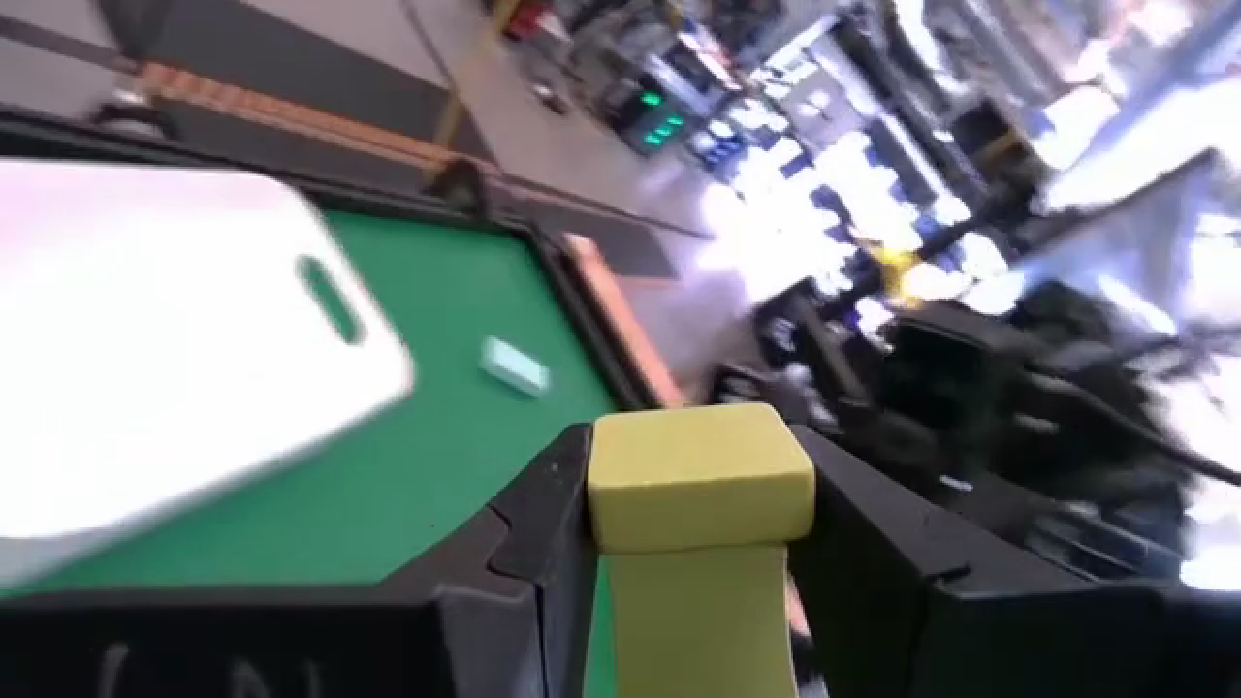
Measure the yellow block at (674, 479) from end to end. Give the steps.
Actual size ≈ 3.1 cm
Opposite edges: (587, 486), (812, 468)
Apparent size = √((812 - 587)² + (486 - 468)²) = 226 px
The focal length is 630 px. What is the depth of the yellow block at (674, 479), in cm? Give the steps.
Distance from the camera = focal length × actual size / apparent size = 630 × 3.1 / 226 = 8.6 cm
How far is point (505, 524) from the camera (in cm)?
7.0
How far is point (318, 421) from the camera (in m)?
0.333
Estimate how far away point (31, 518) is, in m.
0.245
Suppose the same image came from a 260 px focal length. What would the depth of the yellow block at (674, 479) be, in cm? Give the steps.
Distance from the camera = focal length × actual size / apparent size = 260 × 3.1 / 226 = 3.6 cm
